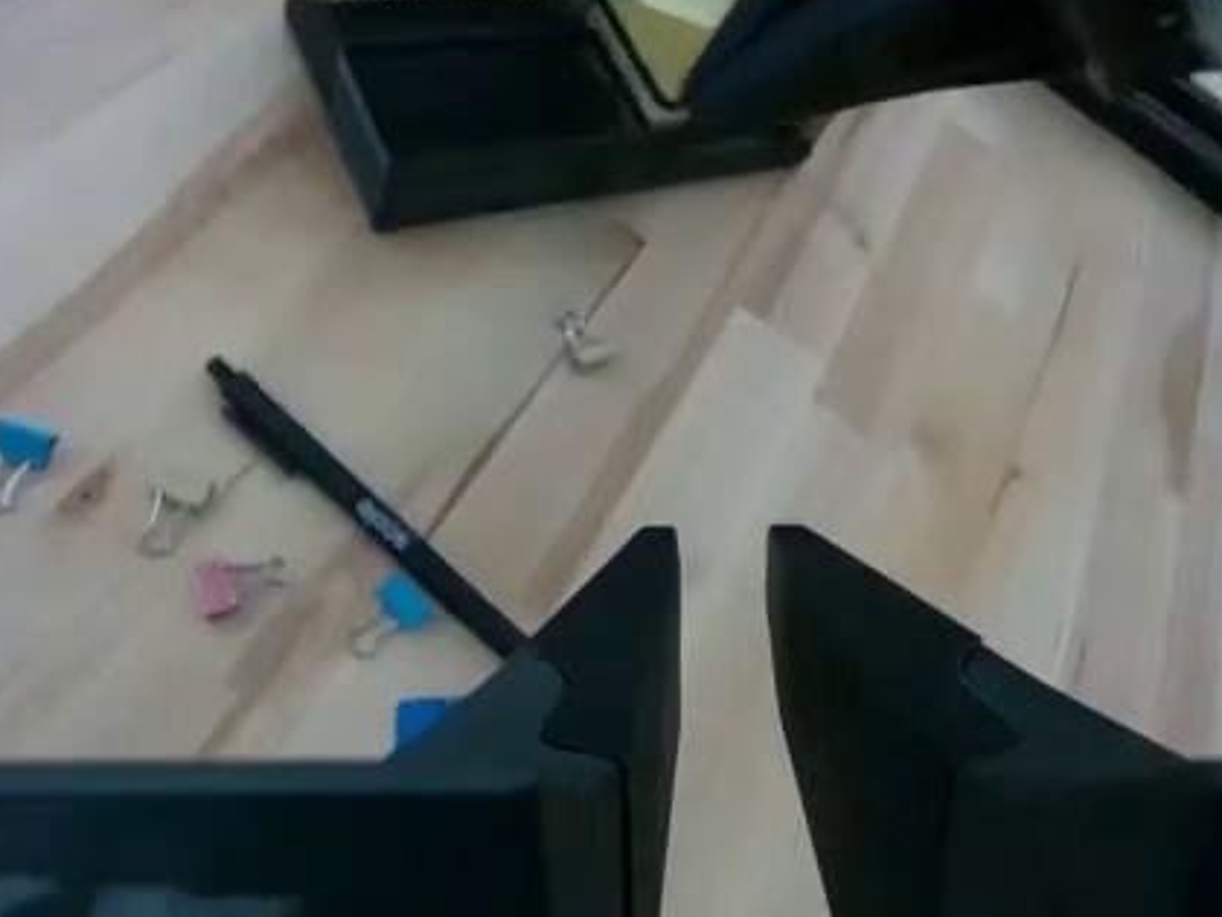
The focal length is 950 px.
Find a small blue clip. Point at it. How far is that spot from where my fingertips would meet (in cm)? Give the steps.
Where the fingertips would meet: pixel (727, 566), depth ≈ 11.0 cm
Small blue clip: pixel (21, 446), depth ≈ 25.6 cm
Ahead = object depth - fingertip depth = 25.6 - 11.0 = 14.6 cm
Right of the fingertips ≈ -17.9 cm
Down from the fingertips ≈ -0.7 cm
Straight-line distance = √(ahead² + right² + down²) = √(14.6² + (-17.9)² + (-0.7)²) = 23.1 cm
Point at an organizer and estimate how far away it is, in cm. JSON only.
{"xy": [493, 117], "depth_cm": 35.6}
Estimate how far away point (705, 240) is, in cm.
38.9
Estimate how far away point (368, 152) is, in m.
0.320
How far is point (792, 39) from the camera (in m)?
0.173
